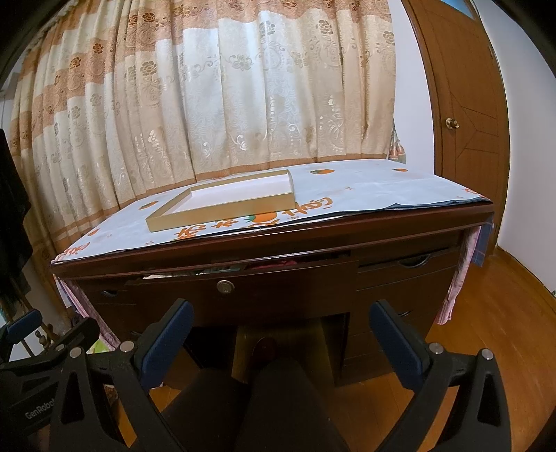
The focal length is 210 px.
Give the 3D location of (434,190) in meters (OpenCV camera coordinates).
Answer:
(0.331, -0.106, 0.364)

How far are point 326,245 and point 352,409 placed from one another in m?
0.665

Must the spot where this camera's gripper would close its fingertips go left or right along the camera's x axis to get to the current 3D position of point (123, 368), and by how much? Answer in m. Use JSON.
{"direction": "left", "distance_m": 0.056}

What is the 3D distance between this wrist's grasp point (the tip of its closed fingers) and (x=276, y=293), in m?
0.230

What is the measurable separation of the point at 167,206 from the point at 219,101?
0.497 metres

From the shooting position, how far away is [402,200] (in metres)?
0.327

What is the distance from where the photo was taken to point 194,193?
1.981ft

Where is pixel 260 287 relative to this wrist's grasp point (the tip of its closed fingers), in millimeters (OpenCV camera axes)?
(-35, 42, 216)

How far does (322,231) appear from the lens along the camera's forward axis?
1.029 ft

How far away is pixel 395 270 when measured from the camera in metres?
0.389

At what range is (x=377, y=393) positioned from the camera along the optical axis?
58.3 centimetres

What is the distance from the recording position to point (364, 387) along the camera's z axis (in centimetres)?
62.4

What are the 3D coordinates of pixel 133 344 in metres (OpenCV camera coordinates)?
(-0.059, 0.042, 0.063)

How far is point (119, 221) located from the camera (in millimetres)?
545

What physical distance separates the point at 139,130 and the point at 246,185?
0.600 metres

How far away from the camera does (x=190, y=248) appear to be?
318mm

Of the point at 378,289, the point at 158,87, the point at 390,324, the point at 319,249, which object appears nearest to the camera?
the point at 390,324

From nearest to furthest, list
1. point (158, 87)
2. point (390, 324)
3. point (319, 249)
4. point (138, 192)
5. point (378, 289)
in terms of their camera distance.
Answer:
point (390, 324) < point (319, 249) < point (378, 289) < point (158, 87) < point (138, 192)

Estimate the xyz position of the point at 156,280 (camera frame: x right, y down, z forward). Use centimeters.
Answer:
(-22.9, 7.6, 34.2)

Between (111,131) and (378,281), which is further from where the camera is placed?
(111,131)

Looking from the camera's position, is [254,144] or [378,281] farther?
[254,144]

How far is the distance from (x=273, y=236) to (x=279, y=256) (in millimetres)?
40

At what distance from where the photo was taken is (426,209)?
30.7cm

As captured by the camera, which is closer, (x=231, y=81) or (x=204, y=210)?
(x=204, y=210)

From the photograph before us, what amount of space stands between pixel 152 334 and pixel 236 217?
1.034ft

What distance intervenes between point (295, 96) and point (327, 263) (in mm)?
674

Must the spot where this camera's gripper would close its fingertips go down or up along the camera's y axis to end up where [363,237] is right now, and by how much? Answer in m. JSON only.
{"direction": "up", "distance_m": 0.040}
